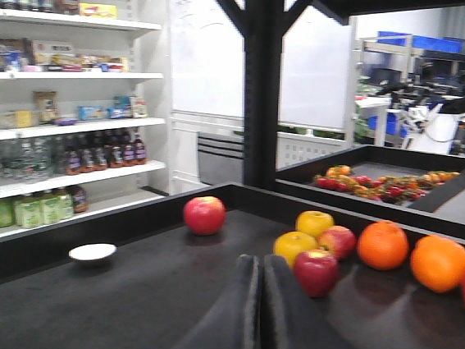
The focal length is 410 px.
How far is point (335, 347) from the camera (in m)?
0.073
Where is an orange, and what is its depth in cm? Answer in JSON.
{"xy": [441, 262], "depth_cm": 68.1}
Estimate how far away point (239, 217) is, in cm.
106.0
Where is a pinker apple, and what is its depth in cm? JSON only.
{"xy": [205, 213], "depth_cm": 89.8}
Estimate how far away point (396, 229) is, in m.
0.774
